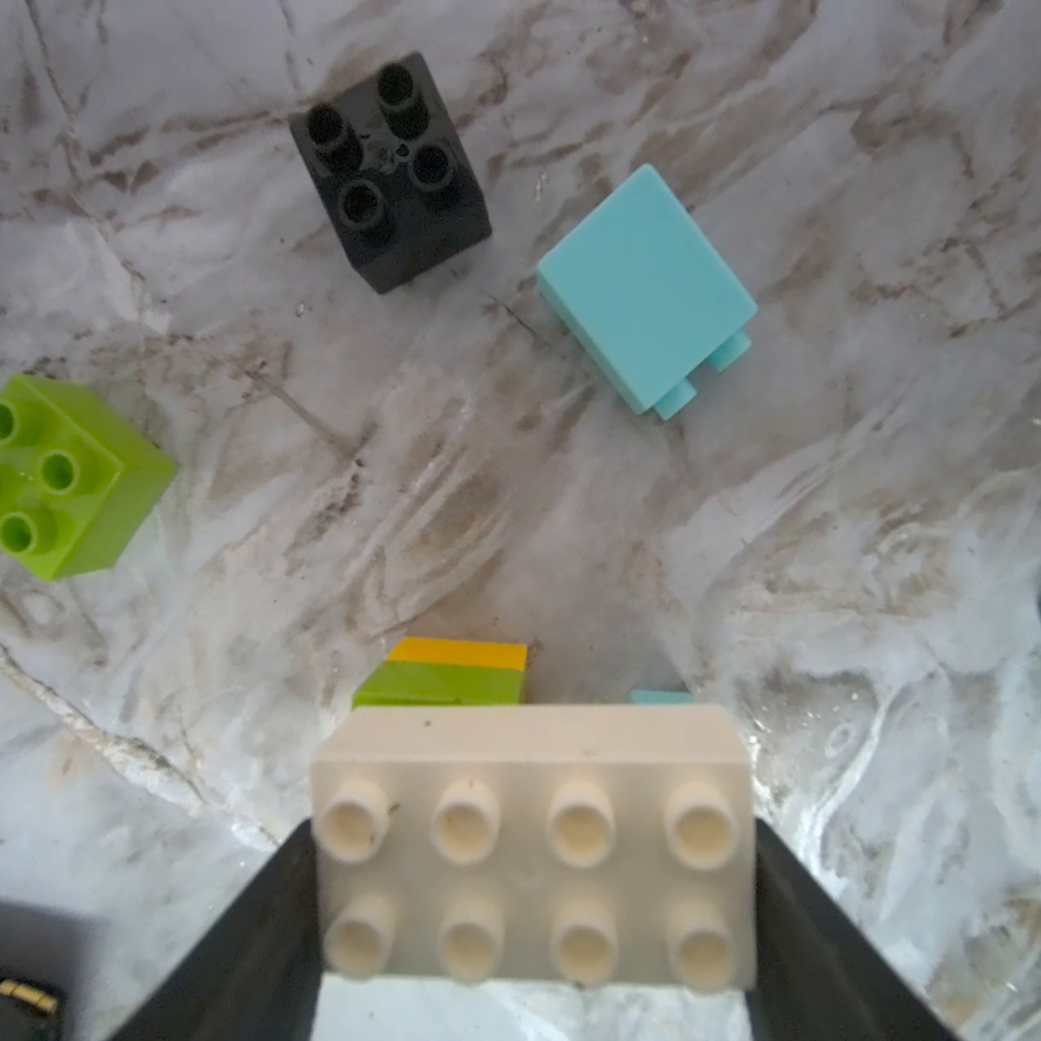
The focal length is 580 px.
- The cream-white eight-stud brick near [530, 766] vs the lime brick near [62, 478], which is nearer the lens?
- the cream-white eight-stud brick
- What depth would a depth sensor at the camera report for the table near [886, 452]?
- 0.141m
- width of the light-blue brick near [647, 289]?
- 0.034m
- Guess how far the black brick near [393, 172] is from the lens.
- 0.123m
